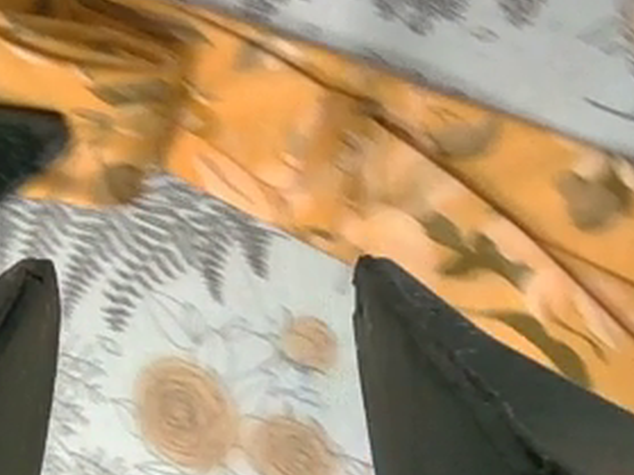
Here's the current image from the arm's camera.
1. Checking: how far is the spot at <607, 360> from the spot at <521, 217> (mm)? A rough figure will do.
43
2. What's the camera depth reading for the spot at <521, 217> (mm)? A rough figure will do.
271
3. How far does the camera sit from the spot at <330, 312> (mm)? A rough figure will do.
306
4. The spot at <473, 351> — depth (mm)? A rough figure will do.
107
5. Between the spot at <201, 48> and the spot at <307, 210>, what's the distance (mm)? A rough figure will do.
59
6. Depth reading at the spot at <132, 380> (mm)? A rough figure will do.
344
